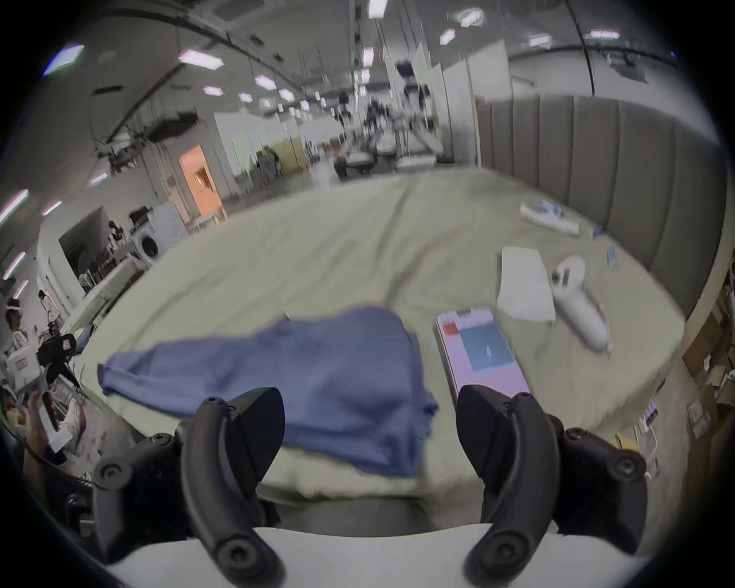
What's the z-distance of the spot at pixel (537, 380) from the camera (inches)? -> 6.7 in
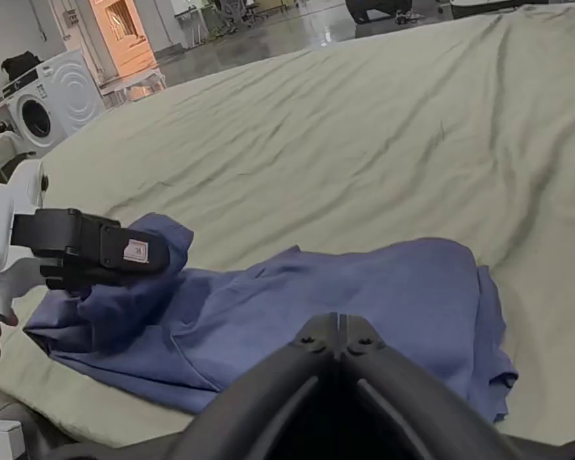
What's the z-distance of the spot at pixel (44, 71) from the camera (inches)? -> 92.7 in
